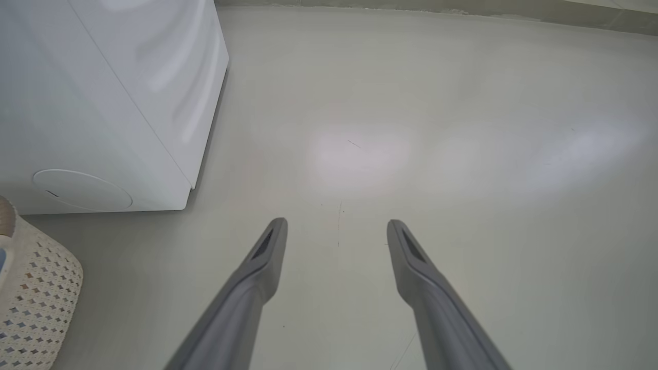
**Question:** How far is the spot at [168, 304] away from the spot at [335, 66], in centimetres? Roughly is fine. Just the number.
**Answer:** 57

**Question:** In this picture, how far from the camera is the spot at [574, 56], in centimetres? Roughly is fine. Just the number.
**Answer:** 68

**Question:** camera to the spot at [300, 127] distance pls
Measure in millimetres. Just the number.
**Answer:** 494

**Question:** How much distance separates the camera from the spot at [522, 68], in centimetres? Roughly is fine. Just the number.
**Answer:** 63

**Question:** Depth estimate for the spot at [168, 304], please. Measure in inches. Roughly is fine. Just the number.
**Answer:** 12

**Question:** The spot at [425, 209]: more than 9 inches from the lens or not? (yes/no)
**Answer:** Yes.

